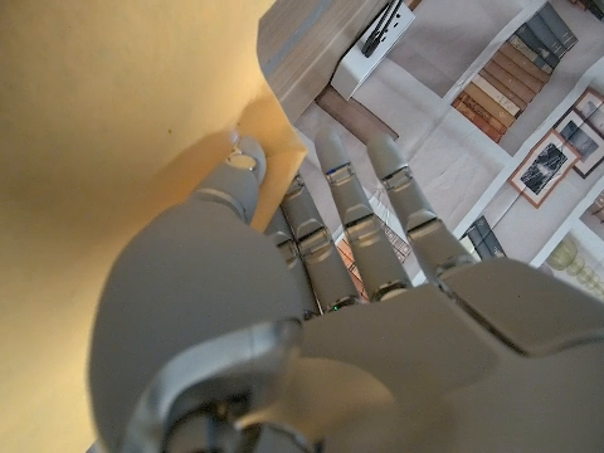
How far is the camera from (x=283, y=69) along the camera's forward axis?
0.284 m

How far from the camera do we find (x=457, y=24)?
0.547 m

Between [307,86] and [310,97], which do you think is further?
[310,97]

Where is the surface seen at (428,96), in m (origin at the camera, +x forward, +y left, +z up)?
(0.546, -0.238, 0.225)

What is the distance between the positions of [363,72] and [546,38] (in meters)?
0.357

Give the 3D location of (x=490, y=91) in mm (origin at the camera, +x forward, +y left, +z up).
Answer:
(540, -348, 229)

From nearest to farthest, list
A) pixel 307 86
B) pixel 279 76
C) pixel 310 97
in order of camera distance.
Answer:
pixel 279 76 < pixel 307 86 < pixel 310 97

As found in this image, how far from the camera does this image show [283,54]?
256mm

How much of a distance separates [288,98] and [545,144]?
0.489 metres

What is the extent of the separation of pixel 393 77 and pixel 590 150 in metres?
0.374

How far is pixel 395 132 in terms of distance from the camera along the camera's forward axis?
53.2 cm

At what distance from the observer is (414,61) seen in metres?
0.556

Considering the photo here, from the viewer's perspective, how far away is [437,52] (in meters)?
0.553

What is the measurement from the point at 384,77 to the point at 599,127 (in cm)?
39.0

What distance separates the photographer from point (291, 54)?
27.1cm

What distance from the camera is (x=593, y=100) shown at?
529 millimetres

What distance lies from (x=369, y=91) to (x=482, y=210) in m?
0.291

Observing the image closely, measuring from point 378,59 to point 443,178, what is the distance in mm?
222

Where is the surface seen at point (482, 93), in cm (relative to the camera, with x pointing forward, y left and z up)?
(54.1, -33.5, 22.6)

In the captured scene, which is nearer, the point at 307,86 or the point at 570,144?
the point at 307,86

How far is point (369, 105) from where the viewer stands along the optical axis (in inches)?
21.43

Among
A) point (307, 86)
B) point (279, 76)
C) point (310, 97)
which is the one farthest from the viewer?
point (310, 97)
